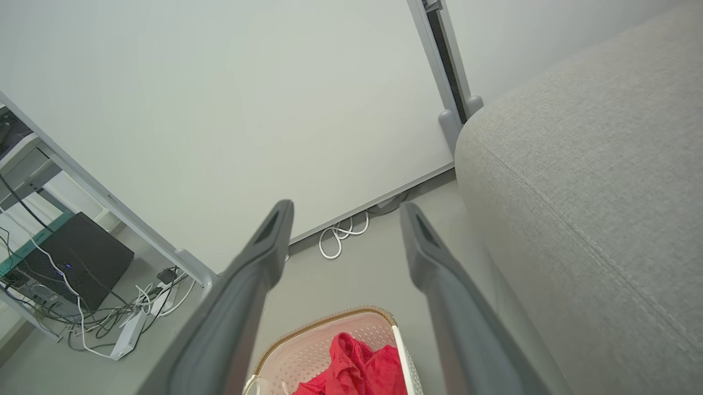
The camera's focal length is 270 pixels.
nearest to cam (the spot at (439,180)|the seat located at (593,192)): seat located at (593,192)
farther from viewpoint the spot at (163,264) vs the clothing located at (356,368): spot at (163,264)
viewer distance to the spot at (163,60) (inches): 23.8
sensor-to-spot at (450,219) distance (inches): 29.7
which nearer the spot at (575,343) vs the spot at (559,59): spot at (575,343)
